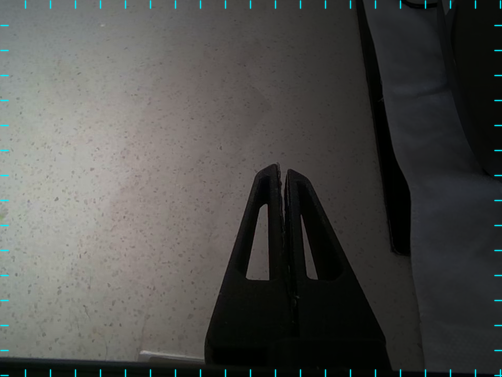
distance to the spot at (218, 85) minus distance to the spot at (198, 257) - 129 mm.
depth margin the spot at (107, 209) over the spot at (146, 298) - 45 mm.
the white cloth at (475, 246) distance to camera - 317 mm.
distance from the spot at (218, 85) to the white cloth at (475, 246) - 336 mm.
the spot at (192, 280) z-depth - 299 mm.
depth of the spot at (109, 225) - 326 mm.
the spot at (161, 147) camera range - 379 mm.
